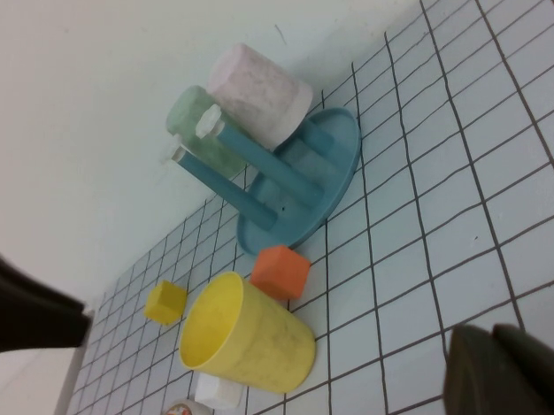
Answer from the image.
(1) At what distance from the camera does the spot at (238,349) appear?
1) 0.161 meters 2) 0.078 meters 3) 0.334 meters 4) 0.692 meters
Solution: 3
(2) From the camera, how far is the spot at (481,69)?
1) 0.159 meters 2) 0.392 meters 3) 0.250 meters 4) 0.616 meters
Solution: 2
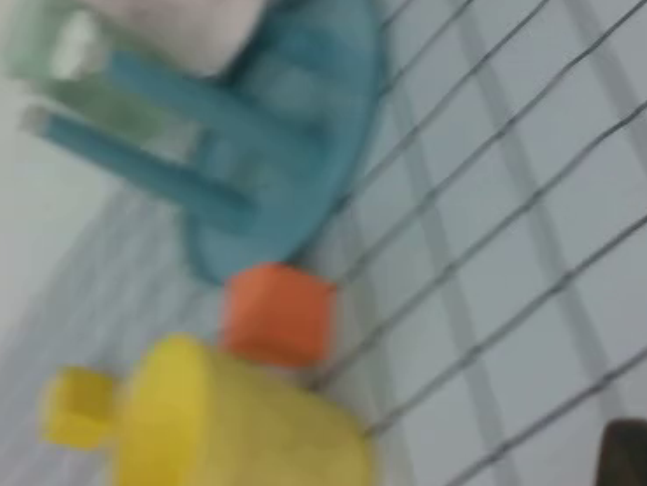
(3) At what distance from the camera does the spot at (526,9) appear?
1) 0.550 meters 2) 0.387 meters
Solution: 2
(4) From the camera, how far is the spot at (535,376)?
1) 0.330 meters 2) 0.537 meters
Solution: 1
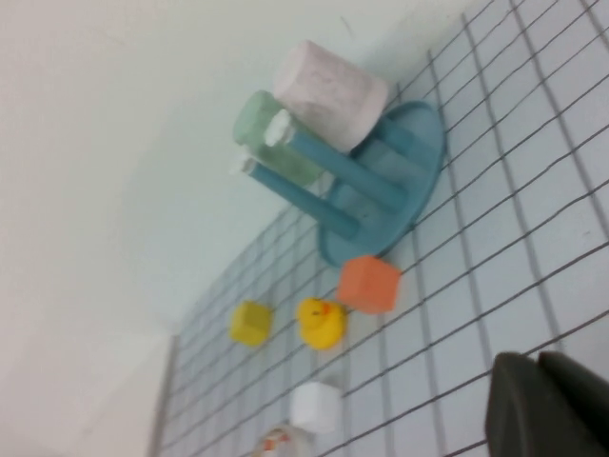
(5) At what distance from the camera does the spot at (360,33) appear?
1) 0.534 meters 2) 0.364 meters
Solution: 1
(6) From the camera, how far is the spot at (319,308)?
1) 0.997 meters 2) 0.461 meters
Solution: 2
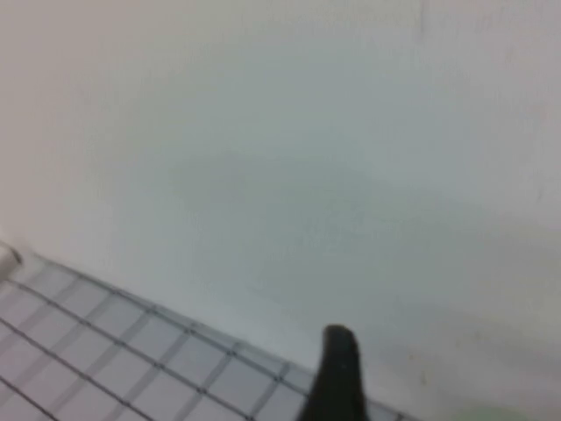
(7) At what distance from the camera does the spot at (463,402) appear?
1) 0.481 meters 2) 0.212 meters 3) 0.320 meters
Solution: 3
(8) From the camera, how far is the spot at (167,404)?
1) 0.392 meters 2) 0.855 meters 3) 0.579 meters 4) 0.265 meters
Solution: 1
